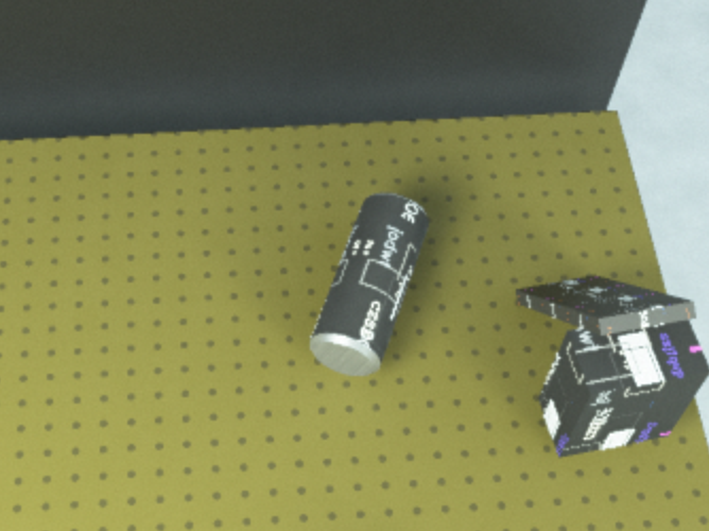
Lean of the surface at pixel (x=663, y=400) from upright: 0 degrees
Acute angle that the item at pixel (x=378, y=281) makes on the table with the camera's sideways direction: 72 degrees
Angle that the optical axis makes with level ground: 59 degrees
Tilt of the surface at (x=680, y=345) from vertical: 90 degrees
